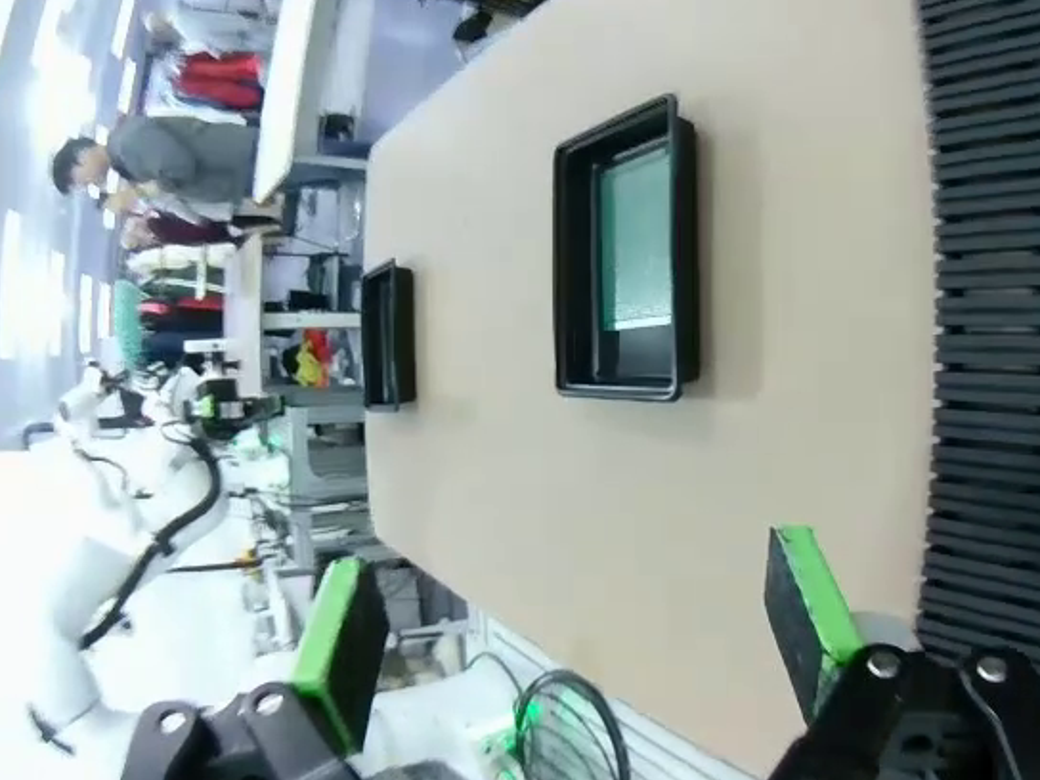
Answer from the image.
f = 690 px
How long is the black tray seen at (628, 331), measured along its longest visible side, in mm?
Best guess, 192 millimeters.

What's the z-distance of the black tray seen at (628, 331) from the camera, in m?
It's 0.488 meters away.

